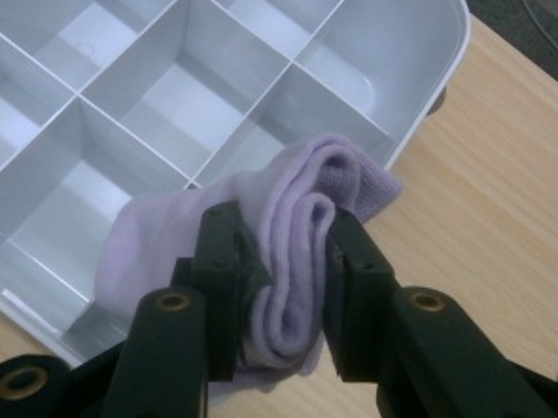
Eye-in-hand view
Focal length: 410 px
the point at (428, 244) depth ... 0.260 m
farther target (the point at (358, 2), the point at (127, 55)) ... The point at (358, 2)
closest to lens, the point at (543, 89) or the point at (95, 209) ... The point at (95, 209)
